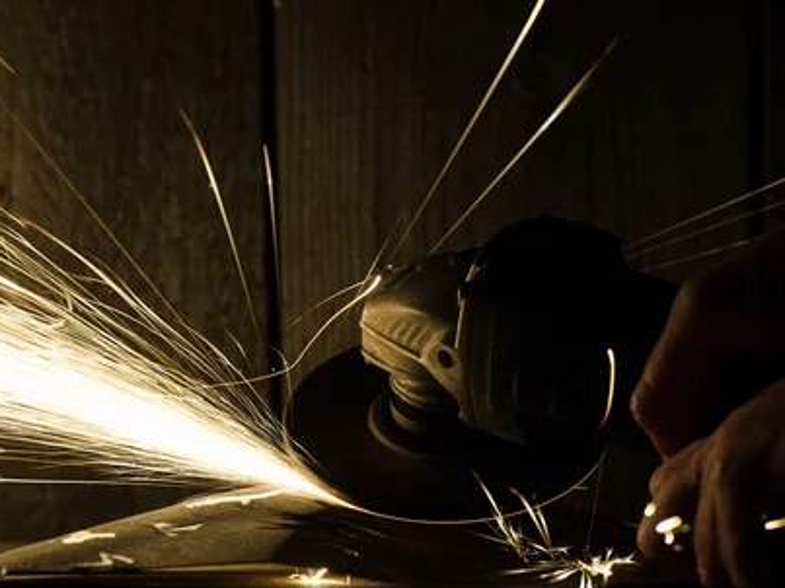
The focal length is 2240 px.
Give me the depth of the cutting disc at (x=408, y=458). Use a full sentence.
As far as I can tell, the cutting disc at (x=408, y=458) is 927 mm from the camera.
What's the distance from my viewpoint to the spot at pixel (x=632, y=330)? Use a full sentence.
The spot at pixel (x=632, y=330) appears at a camera distance of 847 mm.
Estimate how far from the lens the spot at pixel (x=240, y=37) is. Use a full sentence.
The z-distance from the camera to the spot at pixel (x=240, y=37) is 1032 mm.
